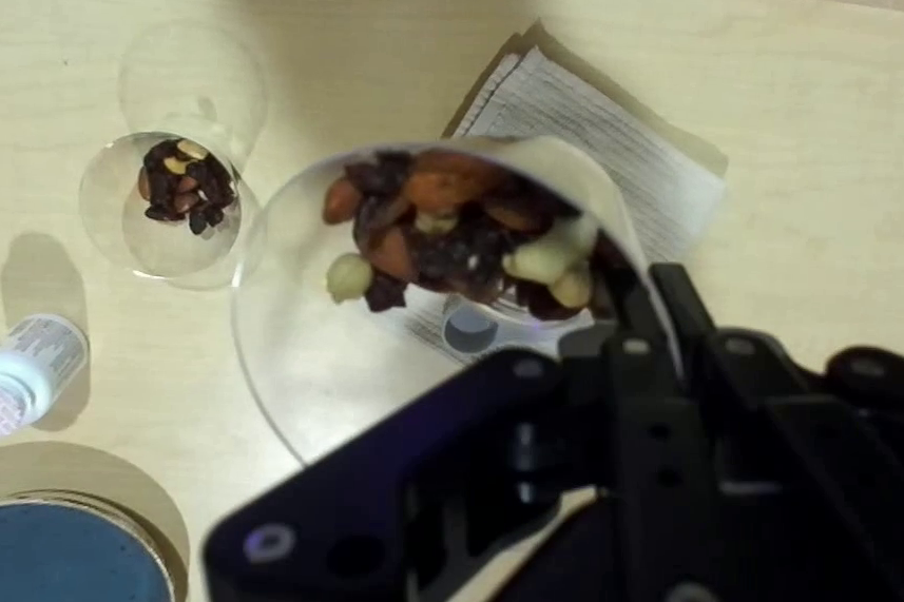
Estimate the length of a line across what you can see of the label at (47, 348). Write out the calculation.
True size ≈ 4.7 cm
Edges: (16, 325), (77, 371)
Size in pixels = √((77 - 16)² + (371 - 325)²) = 76 px
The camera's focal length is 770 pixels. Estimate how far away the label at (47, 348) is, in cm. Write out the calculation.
Distance = focal length × true size / size in pixels = 770 × 4.7 / 76 = 47.6 cm
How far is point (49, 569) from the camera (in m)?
0.574
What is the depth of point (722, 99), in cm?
53.7
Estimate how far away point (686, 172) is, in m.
0.537
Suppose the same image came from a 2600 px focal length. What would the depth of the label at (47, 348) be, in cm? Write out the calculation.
Distance = focal length × true size / size in pixels = 2600 × 4.7 / 76 = 160.8 cm
